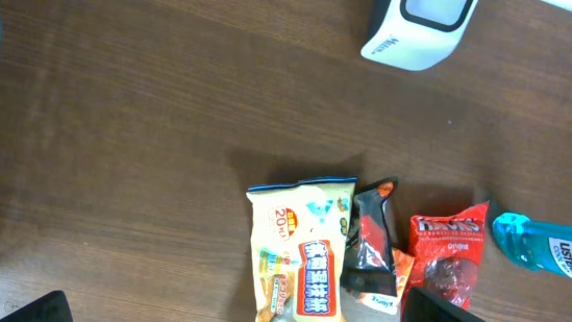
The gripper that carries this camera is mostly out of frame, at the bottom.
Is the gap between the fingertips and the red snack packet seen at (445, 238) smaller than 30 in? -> Yes.
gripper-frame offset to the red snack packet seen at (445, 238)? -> Right by 9.6 in / down by 6.2 in / forward by 10.4 in.
